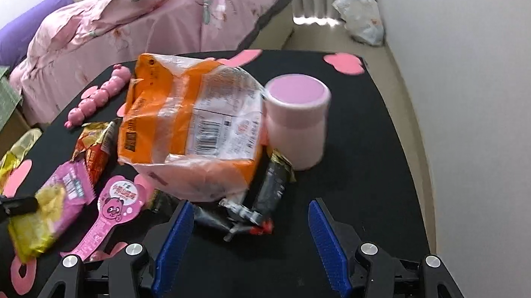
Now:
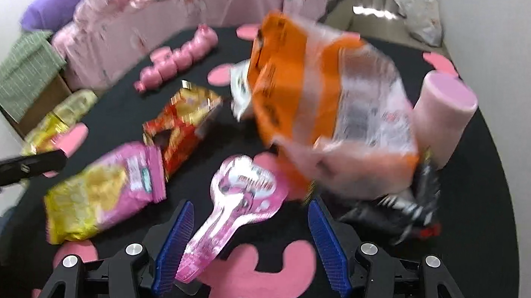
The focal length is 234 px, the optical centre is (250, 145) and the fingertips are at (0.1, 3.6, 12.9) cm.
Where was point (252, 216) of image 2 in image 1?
[121, 219]
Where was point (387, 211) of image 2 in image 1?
[219, 211]
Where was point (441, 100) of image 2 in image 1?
[275, 104]
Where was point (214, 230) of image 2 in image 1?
[97, 231]
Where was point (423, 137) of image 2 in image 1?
[272, 141]
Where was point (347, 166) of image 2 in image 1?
[173, 176]
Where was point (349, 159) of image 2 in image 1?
[173, 169]
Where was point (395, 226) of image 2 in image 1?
[226, 224]
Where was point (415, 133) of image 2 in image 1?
[261, 138]
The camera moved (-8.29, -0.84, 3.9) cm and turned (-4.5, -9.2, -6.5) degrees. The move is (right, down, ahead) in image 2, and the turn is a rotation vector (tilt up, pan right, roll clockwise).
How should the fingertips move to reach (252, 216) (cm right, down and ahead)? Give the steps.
In image 1: (121, 219)
Lens distortion: too large to triangulate
Depth ≈ 13.8 cm
Right of the camera = (x − centre x) × depth / focal length = (252 − 250) × 13.8 / 234 = 0.1 cm
Down from the camera = (y − centre y) × depth / focal length = (216 − 145) × 13.8 / 234 = 4.2 cm
Offset = (right, down, depth) − fingertips = (0.1, 4.2, 13.8) − (0.1, 3.6, 12.9) = (0.0, 0.6, 0.9) cm
If I closed now, would that point be between the fingertips? maybe
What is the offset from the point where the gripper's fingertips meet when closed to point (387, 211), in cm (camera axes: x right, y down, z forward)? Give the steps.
In image 1: (219, 211)
Lens distortion: too large to triangulate
Depth ≈ 12.0 cm
Right of the camera ≈ 8.3 cm
Down from the camera ≈ 4.0 cm
Offset = (right, down, depth) − fingertips = (8.3, 4.0, 12.0) − (0.1, 3.6, 12.9) = (8.2, 0.4, -0.9) cm
If I closed now, would that point be between the fingertips? no
